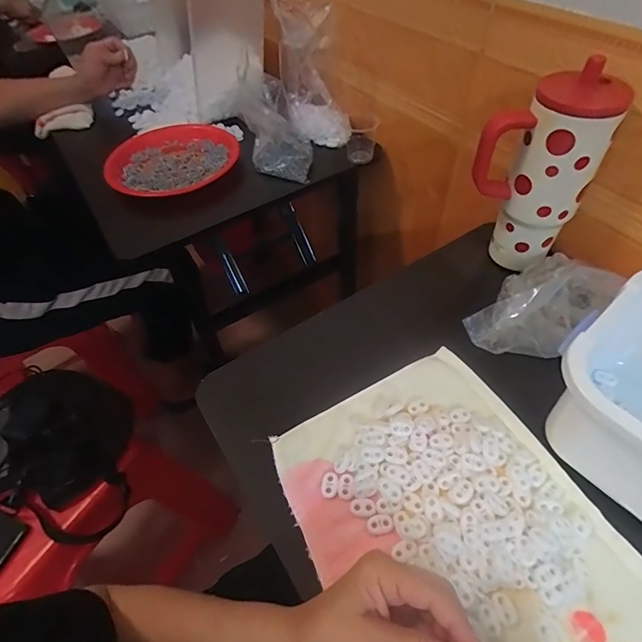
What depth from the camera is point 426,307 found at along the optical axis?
57.2 cm

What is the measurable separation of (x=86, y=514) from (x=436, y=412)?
1.920ft

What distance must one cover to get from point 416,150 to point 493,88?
176 mm

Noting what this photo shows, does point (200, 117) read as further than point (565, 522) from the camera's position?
Yes

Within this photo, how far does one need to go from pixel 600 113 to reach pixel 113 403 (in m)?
0.784

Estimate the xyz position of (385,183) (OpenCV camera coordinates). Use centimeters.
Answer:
(12.6, -26.8, 81.1)

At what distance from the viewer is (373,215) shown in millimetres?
874

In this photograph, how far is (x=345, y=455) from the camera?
0.393 meters

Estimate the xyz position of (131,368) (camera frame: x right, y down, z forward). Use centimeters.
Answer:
(-57.4, 14.5, 125.9)

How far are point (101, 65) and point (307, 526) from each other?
43.57 inches

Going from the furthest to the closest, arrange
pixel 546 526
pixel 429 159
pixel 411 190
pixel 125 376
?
pixel 125 376 → pixel 411 190 → pixel 429 159 → pixel 546 526

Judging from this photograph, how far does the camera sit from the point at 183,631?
0.326 m

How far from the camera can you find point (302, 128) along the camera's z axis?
0.856m

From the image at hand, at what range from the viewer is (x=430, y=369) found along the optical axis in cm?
45.9

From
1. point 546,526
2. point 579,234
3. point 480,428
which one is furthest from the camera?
point 579,234

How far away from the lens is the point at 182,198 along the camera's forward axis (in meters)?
0.723

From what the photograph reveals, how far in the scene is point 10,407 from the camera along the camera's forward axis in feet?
2.484

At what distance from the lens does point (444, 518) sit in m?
0.351

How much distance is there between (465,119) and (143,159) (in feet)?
1.929

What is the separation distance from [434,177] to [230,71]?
45.3cm

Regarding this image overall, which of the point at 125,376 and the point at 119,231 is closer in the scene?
the point at 119,231

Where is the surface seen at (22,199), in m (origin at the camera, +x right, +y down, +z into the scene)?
(-0.635, -0.259, 0.884)

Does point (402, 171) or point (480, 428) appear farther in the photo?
point (402, 171)
